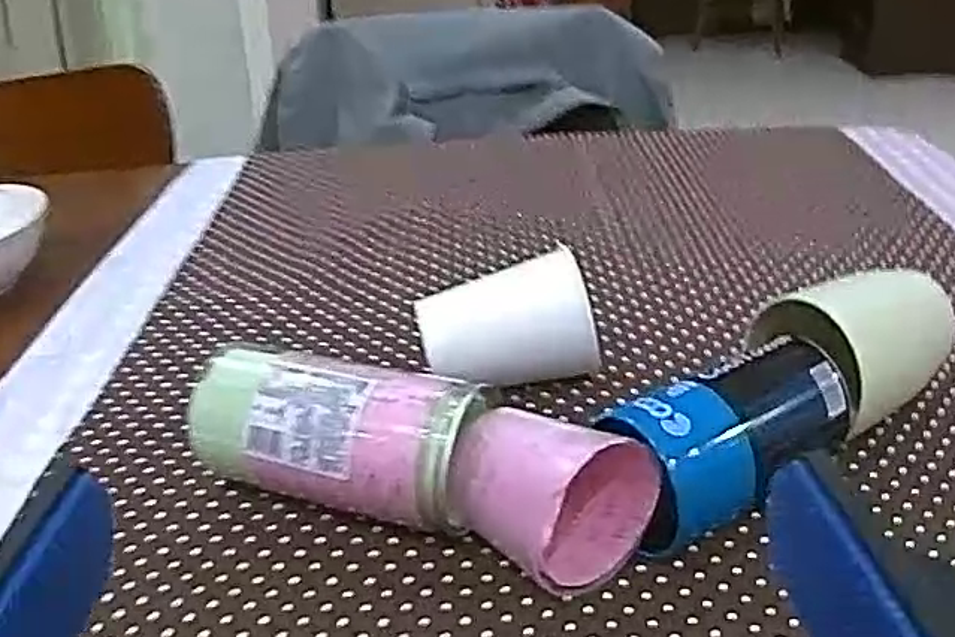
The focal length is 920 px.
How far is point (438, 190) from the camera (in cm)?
79.0
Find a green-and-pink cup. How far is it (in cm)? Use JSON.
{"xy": [414, 461], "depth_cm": 36.2}
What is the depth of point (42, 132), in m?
1.052
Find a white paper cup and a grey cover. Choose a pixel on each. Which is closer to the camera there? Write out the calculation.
White paper cup: pixel (511, 316), depth ≈ 46.7 cm
Grey cover: pixel (467, 91), depth ≈ 112.1 cm
Comparison: 46.7 < 112.1
Closer to the camera: white paper cup
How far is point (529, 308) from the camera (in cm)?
46.6
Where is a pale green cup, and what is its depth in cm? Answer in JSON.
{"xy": [904, 337], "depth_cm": 39.9}
